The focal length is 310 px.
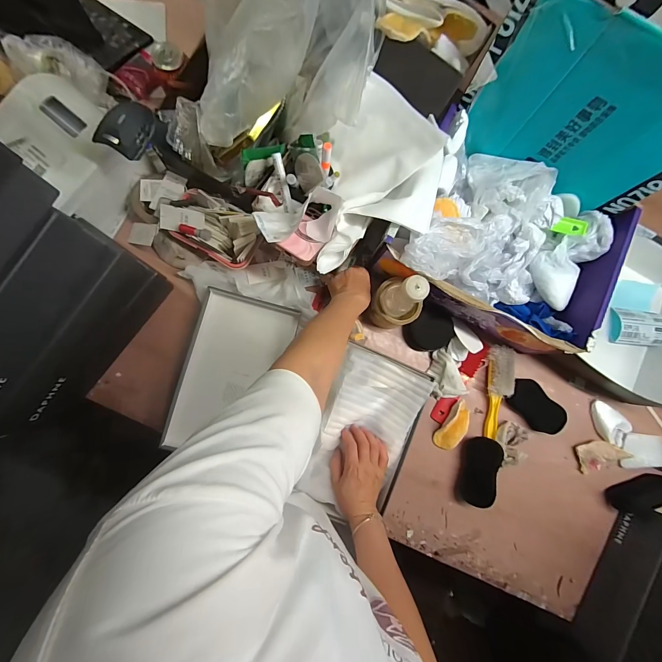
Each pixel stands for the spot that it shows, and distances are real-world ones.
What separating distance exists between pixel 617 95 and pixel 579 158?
100mm

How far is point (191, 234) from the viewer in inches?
21.98

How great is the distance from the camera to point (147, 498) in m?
0.168

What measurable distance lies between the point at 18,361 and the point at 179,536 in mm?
400

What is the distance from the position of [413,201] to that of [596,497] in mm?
722

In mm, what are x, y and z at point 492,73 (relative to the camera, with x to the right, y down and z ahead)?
(246, -393, 484)

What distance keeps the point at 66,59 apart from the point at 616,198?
1.003 metres

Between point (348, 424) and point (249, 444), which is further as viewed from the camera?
point (348, 424)

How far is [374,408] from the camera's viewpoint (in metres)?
0.574

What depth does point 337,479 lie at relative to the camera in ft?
1.746

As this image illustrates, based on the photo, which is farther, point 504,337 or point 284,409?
point 504,337

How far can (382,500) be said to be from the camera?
54.0 cm

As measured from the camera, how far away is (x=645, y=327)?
2.216 ft

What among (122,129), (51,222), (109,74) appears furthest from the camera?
(109,74)

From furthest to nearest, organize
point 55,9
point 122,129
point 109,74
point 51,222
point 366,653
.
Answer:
point 109,74
point 55,9
point 122,129
point 51,222
point 366,653

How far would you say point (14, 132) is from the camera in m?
0.490

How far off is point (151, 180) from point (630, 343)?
1.045 meters

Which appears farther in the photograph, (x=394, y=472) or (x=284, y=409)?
(x=394, y=472)

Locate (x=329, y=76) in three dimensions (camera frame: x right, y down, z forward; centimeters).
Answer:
(-0.3, -38.4, 47.7)

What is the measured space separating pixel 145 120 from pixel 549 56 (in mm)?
569

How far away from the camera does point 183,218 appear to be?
1.842 feet

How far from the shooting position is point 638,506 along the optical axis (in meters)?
0.652

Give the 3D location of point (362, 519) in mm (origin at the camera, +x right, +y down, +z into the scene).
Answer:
(50, 301, 501)
